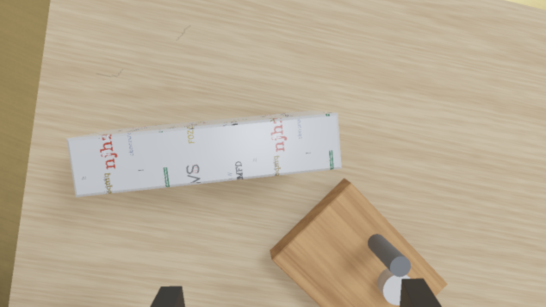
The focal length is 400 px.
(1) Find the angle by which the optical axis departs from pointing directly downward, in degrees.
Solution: 9
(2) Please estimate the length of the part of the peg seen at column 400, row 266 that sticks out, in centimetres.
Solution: 2.5
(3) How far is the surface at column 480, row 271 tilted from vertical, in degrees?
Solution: 90
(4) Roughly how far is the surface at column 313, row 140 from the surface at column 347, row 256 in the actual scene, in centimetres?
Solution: 6.4
